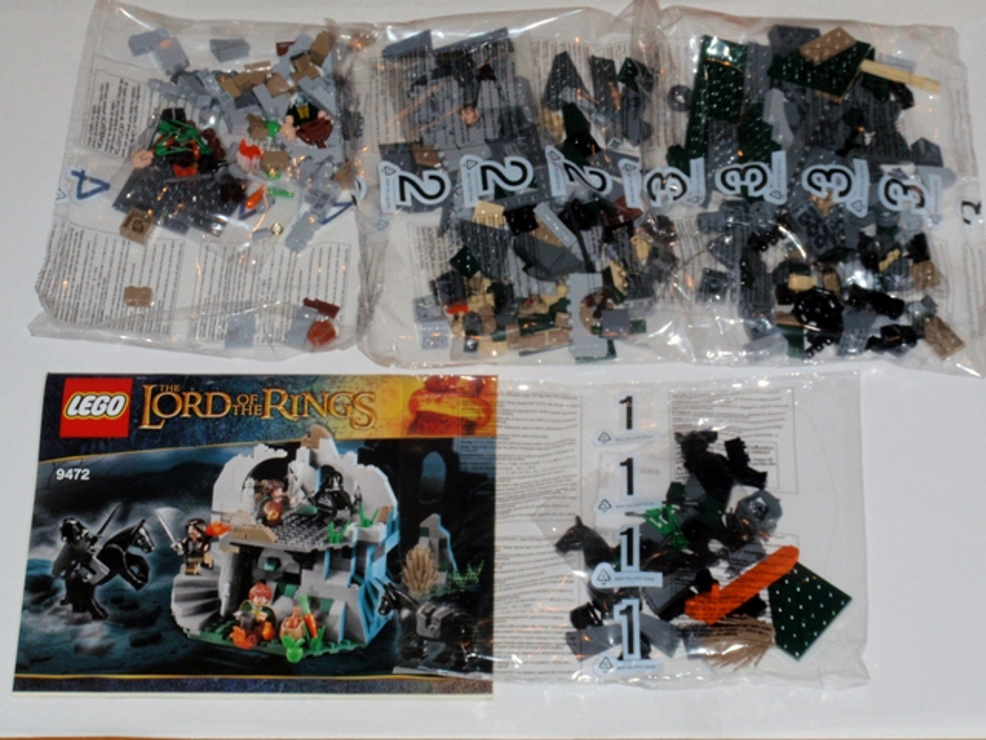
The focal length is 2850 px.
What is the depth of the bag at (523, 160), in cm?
169.0
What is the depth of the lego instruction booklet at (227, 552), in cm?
158.1
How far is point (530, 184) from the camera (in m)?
1.675
